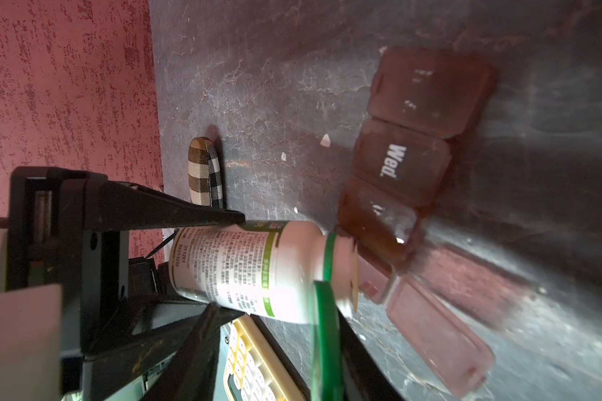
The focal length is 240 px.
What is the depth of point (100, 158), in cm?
58.1
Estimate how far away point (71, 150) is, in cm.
54.5
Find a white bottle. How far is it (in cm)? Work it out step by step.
Location: (253, 265)
Endpoints: (169, 270), (356, 273)
Span in the image = √((356 − 169)² + (273 − 270)²) = 187 px
Physical span ≈ 10.3 cm
Distance from the camera = focal length × physical span ÷ span in the image = 240 × 10.3 ÷ 187 = 13.2 cm
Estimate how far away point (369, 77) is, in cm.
13.7
